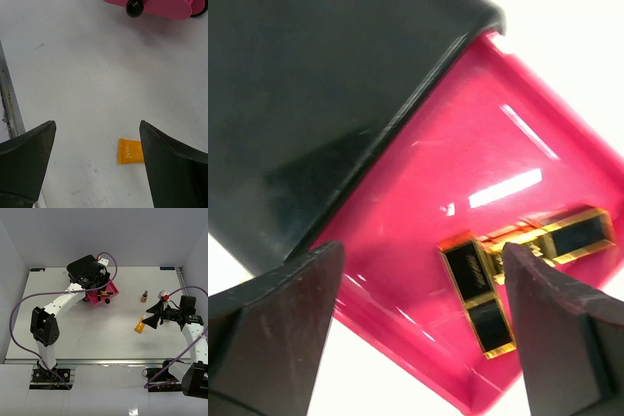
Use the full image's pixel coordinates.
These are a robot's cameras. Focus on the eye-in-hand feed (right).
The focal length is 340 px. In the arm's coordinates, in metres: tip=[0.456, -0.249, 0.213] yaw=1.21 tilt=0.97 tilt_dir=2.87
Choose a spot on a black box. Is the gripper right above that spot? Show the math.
Black box: pixel (293, 113)
Where the gripper would land: (438, 246)
Offset right in the image ≈ -0.066 m
Offset up in the image ≈ 0.066 m
Image right, in the arm's axes = (cos(yaw), sin(yaw)) = (cos(1.21), sin(1.21)) = (0.353, 0.936)
Image up, in the arm's axes = (-sin(yaw), cos(yaw)) = (-0.936, 0.353)
Move = offset right · image right + offset up · image up = -0.066 · (0.353, 0.936) + 0.066 · (-0.936, 0.353) = (-0.085, -0.038) m
New position = tip + move = (0.456, -0.249) + (-0.085, -0.038) = (0.371, -0.287) m
Length of the move = √((-0.085)² + (-0.038)²) = 0.093 m
Lined up (within 0.02 m)? 0.093 ≥ 0.02, so no
